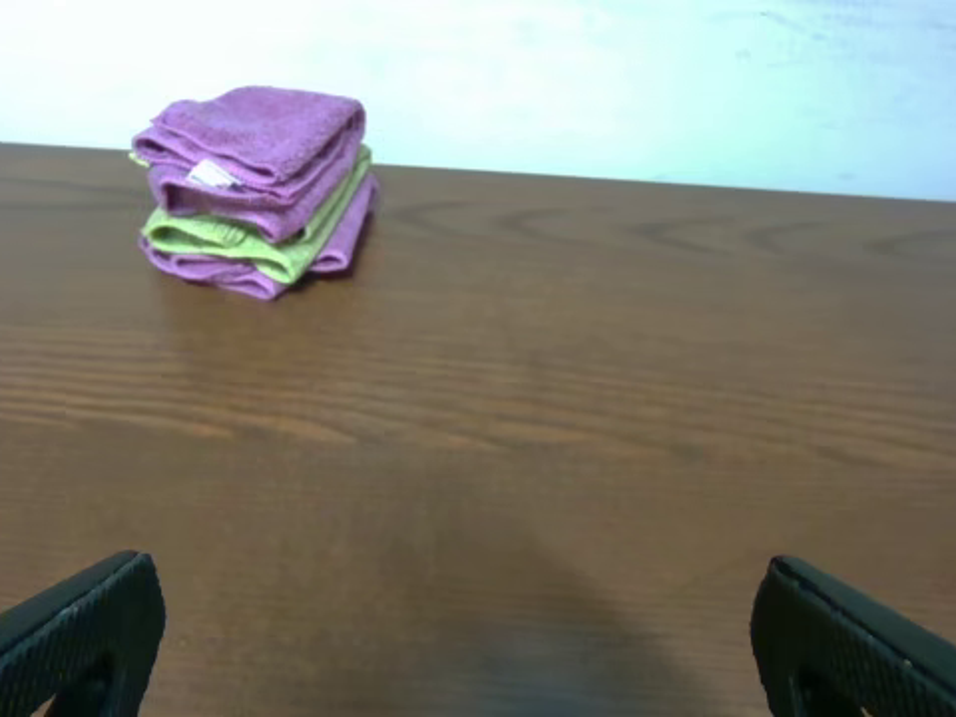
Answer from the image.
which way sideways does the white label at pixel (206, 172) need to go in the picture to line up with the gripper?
right
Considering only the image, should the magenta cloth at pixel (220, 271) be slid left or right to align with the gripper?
right
